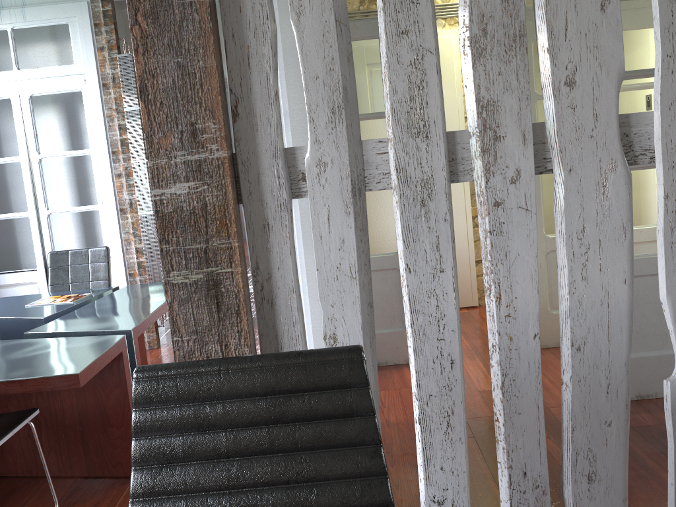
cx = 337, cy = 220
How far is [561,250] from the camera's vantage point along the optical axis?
1353mm

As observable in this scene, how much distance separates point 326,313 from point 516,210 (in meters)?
0.50

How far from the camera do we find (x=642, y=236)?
372 cm

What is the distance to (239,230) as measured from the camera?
4.35 feet

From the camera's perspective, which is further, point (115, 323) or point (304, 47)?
point (115, 323)

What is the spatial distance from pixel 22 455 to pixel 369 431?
2.45m

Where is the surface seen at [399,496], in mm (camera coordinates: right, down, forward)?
(247, 1099, 2334)

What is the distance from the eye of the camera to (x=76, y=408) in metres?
2.69

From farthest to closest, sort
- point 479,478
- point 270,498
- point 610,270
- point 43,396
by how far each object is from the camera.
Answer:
point 43,396 → point 479,478 → point 610,270 → point 270,498

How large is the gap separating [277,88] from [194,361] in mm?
627

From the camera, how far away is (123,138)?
14.7 feet

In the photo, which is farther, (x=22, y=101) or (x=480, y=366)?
(x=22, y=101)

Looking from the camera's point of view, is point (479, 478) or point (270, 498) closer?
point (270, 498)

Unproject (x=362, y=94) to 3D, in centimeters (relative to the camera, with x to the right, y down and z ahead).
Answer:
(15, -78, 361)

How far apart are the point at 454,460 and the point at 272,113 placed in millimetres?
923

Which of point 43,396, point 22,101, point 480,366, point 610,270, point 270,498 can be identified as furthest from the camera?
point 22,101

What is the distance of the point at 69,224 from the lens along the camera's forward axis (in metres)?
4.91

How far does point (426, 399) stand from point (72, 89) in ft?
13.2

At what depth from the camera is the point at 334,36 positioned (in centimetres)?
130

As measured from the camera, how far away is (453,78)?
471cm

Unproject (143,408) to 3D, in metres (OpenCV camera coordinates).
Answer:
(-0.35, 0.33, 1.04)

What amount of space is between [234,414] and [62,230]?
444 centimetres

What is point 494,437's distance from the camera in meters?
2.72
